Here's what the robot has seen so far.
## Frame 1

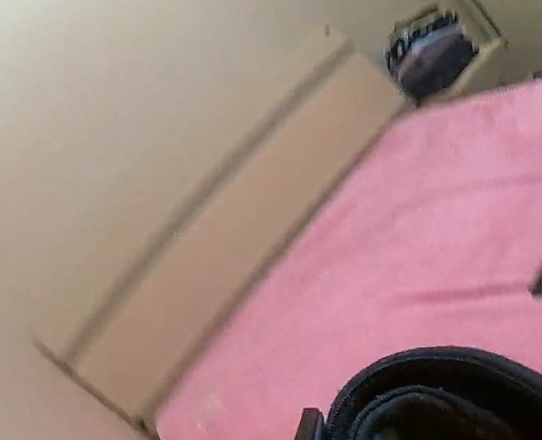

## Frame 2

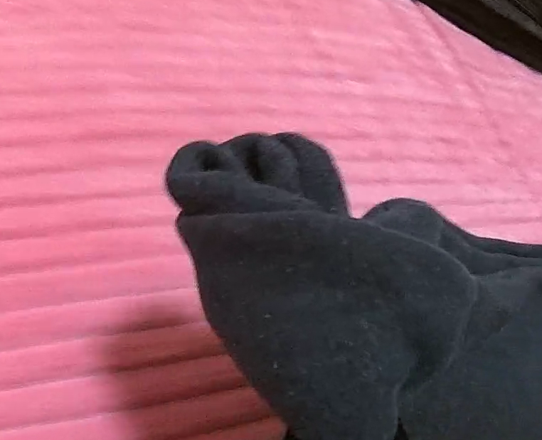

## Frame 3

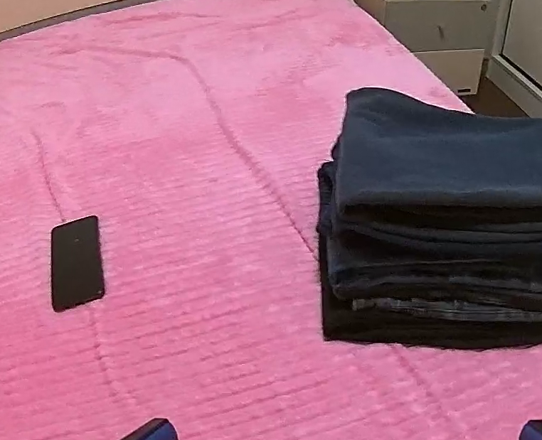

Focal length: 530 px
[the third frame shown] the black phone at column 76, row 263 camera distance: 0.75 m.
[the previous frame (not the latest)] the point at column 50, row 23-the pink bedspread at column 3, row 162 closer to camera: The pink bedspread at column 3, row 162.
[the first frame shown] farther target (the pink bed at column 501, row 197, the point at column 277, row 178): The point at column 277, row 178.
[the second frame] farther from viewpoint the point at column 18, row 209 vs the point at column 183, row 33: The point at column 183, row 33.
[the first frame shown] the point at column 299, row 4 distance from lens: 1.98 m.
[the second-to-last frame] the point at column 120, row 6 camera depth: 0.33 m.
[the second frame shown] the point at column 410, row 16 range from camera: 0.45 m.
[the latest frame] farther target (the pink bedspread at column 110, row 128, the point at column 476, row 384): The pink bedspread at column 110, row 128.
